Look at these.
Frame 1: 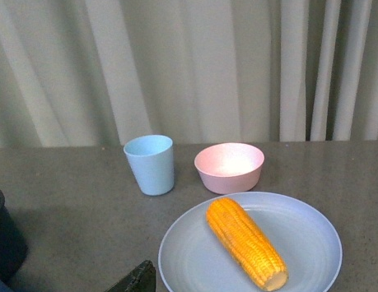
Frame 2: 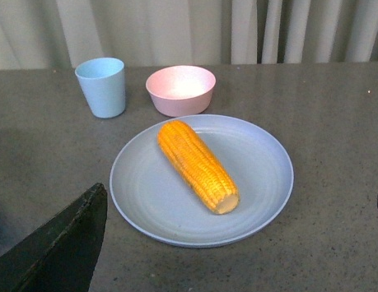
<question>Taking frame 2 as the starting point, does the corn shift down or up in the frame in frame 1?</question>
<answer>Down</answer>
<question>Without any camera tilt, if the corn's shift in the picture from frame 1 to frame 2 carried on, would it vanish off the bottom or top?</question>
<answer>Top</answer>
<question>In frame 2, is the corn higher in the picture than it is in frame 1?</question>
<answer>Yes</answer>
